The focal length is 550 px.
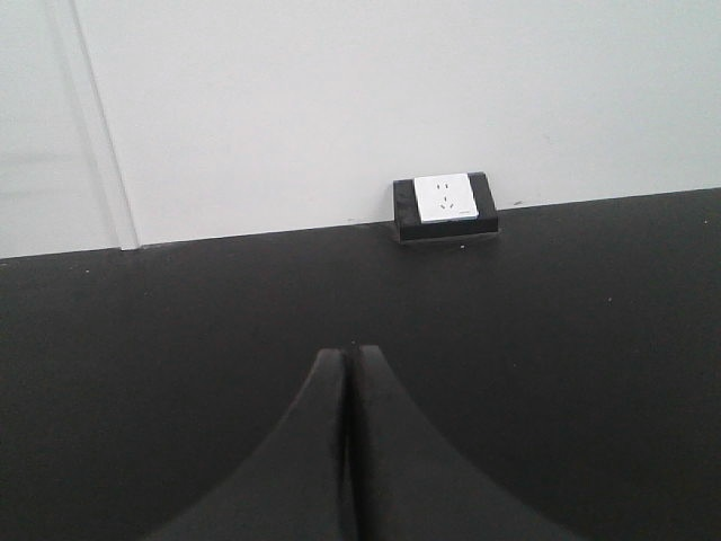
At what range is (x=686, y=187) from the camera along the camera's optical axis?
91.5 cm

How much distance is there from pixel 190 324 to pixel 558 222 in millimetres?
549

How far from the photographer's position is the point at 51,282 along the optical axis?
2.581ft

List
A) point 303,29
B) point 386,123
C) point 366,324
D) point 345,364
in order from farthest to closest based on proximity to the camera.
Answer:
point 386,123
point 303,29
point 366,324
point 345,364

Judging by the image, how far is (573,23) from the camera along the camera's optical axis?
798 millimetres

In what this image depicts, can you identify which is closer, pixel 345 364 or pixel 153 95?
pixel 345 364

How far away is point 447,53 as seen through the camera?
31.86 inches

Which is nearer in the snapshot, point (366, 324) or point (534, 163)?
point (366, 324)

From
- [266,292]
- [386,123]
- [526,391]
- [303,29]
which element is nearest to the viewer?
[526,391]

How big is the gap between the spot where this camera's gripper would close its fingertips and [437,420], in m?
0.38

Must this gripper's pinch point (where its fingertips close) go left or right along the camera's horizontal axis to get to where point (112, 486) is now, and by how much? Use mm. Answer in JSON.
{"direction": "left", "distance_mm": 184}

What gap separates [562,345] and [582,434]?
12.4 cm

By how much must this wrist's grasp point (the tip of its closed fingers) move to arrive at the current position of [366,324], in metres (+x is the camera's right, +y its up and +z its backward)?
(0.018, -0.059, -0.500)

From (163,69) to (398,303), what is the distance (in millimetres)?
471

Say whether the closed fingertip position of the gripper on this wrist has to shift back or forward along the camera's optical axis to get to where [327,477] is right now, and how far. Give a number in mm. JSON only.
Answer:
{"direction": "back", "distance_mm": 49}

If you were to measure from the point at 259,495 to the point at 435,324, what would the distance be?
0.56 meters

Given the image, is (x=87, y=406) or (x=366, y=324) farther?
(x=366, y=324)

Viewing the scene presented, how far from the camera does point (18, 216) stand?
34.05 inches

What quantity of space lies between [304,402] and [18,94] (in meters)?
0.87

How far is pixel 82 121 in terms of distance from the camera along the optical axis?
0.81 metres

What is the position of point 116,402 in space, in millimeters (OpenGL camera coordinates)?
(-220, -149, -525)

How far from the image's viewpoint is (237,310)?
67.0cm

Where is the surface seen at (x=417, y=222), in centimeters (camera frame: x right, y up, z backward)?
(10.0, 3.3, -82.5)

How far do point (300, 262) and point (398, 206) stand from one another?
177mm

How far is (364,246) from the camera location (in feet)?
2.70

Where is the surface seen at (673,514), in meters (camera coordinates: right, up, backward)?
(0.213, -0.179, -0.369)

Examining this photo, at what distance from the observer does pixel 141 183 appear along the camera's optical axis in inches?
33.69
